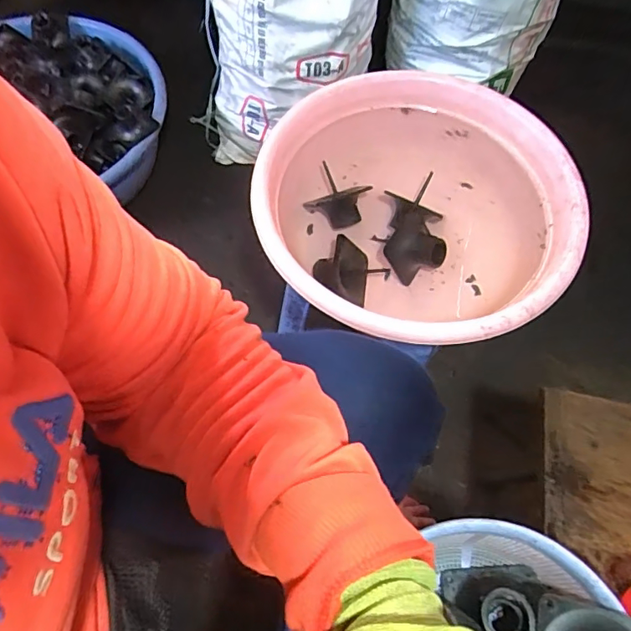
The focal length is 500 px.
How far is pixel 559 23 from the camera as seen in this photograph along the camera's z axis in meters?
1.367

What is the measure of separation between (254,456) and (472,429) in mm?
961

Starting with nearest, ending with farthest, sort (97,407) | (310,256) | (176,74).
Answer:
(97,407) < (310,256) < (176,74)

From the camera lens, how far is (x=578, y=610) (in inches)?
17.06

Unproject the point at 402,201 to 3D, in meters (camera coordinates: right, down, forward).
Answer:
(0.129, -0.169, 0.744)

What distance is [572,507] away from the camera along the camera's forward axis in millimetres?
628

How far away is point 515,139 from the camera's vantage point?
73.4 cm

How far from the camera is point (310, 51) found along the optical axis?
1152mm

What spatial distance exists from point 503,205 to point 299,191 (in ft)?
1.004

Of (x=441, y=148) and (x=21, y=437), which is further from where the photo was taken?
(x=441, y=148)

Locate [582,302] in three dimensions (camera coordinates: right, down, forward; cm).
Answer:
(58.3, -2.8, 109.6)

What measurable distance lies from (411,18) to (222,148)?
0.596 metres

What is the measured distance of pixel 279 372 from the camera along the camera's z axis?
0.951 ft

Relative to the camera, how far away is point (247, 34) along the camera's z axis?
113.9 centimetres

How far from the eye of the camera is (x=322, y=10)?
110.5 cm

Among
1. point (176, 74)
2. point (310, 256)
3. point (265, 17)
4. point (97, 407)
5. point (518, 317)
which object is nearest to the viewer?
point (97, 407)

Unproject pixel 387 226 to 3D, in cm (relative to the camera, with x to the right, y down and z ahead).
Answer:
(10.6, -13.2, 74.5)

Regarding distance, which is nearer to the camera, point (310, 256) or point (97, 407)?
point (97, 407)

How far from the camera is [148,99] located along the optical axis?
1.240m

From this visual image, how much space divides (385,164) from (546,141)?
22.9 cm

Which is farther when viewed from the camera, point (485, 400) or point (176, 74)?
point (176, 74)

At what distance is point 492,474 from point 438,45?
1033mm

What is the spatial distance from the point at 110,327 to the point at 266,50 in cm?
111.4
